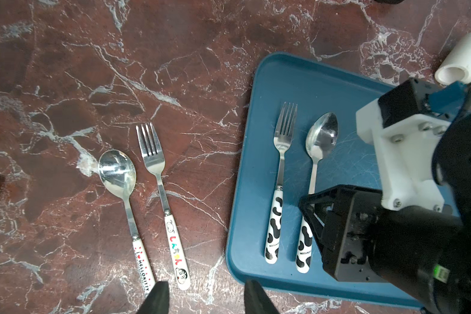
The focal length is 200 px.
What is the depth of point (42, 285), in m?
0.216
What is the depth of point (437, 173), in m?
0.127
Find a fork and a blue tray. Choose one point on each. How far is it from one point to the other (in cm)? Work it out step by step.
Fork: pixel (151, 149), depth ≈ 23.3 cm
Blue tray: pixel (291, 79), depth ≈ 26.1 cm
Difference across the image ≈ 19.5 cm
Depth difference = 26.1 - 23.3 = 2.8 cm
Distance = √(difference across the image² + depth difference²) = √(19.5² + 2.8²) = 19.7 cm
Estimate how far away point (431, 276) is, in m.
0.114
